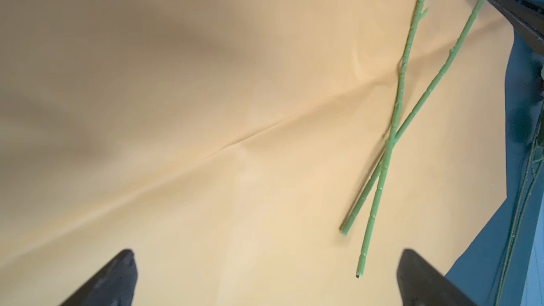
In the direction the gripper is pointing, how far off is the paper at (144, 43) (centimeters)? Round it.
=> 8
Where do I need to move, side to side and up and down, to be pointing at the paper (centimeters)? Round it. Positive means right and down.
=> [-6, -5]
